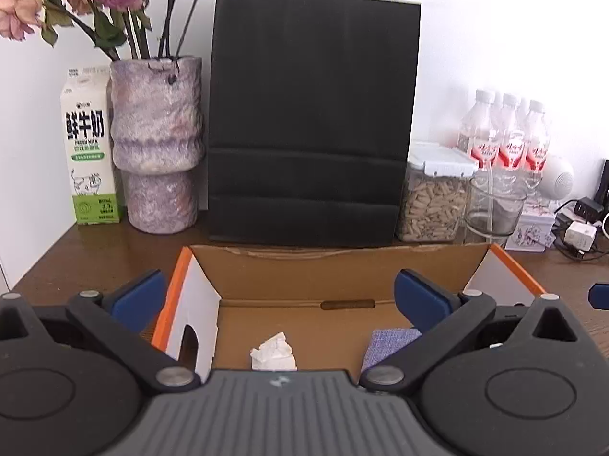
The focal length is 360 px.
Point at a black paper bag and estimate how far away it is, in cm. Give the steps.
Location: (311, 84)
Opposite edges: (210, 88), (412, 101)
Size in the image = sqrt((412 - 210)^2 + (101 - 88)^2) = 202 px
True size ≈ 25.0 cm
Depth = focal length * true size / size in the image = 360 * 25.0 / 202 = 44.6 cm
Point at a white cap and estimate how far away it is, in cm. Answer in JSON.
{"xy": [482, 95], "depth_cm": 48.6}
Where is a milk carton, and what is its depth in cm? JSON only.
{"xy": [85, 99], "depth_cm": 43.7}
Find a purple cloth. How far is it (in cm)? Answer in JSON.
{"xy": [386, 341], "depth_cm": 28.0}
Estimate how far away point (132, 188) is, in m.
0.477
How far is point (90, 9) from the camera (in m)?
0.388
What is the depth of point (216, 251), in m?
0.330
